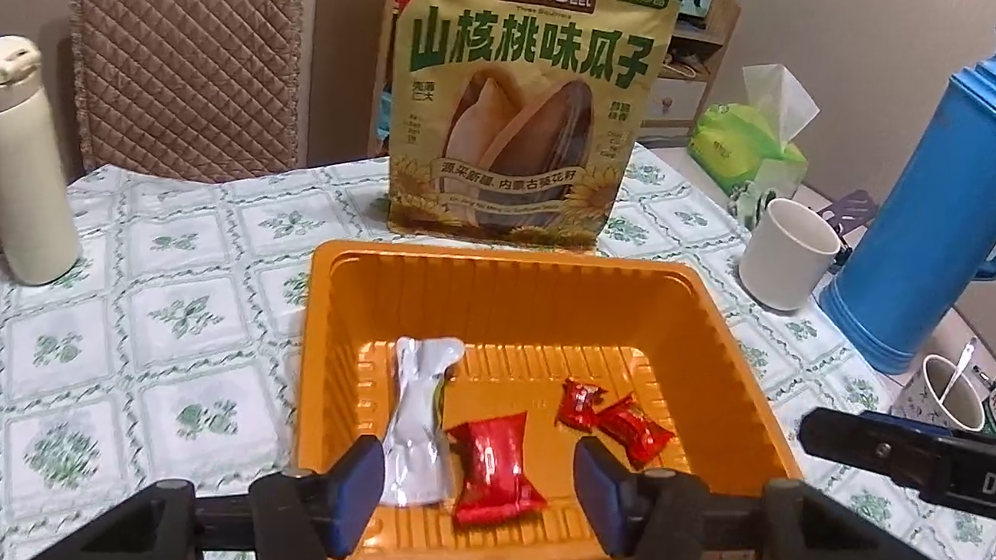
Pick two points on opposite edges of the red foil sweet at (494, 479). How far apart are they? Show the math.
Physical size: about 5.8 cm
Edge pixels: (484, 420), (502, 522)
Size in pixels = sqrt((502 - 484)^2 + (522 - 420)^2) = 104 px
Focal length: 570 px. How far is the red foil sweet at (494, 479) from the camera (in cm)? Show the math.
Depth = focal length * physical size / size in pixels = 570 * 5.8 / 104 = 31.8 cm
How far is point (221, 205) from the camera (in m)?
0.462
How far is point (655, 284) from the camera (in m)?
0.408
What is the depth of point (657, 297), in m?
0.414
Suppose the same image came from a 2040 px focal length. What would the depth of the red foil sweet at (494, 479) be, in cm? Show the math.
Depth = focal length * physical size / size in pixels = 2040 * 5.8 / 104 = 113.8 cm
